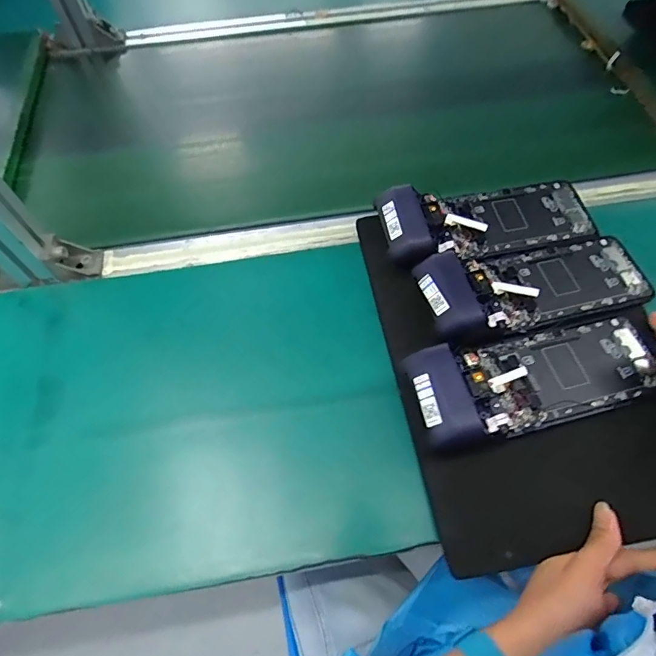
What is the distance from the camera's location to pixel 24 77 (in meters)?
0.605

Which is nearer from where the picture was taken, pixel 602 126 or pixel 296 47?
pixel 602 126

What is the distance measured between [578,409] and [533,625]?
16.3 centimetres

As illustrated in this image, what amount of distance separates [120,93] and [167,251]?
43.3cm

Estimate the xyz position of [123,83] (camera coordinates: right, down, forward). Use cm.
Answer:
(-33.6, -40.3, 72.1)

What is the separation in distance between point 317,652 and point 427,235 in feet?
1.495

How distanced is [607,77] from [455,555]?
64.4 centimetres

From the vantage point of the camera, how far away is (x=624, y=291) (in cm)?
41.0

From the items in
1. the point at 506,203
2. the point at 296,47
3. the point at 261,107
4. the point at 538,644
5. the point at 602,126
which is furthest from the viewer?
the point at 261,107

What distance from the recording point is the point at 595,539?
318mm

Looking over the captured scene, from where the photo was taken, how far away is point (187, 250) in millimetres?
478

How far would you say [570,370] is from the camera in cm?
37.6

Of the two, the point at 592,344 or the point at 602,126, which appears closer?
the point at 592,344

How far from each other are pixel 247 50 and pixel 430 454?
67.0cm

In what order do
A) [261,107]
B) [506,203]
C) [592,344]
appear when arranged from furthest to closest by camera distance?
[261,107] → [506,203] → [592,344]

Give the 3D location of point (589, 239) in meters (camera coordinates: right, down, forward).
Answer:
(0.264, -0.090, 0.441)

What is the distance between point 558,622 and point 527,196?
15.04 inches

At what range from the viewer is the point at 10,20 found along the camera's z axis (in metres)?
0.836

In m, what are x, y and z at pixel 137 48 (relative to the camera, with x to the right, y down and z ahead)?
(-0.301, -0.440, 0.690)

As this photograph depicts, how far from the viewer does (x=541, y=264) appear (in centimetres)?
42.7

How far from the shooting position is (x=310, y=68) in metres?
0.675

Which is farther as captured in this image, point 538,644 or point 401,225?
point 401,225

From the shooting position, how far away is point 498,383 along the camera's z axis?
0.354m
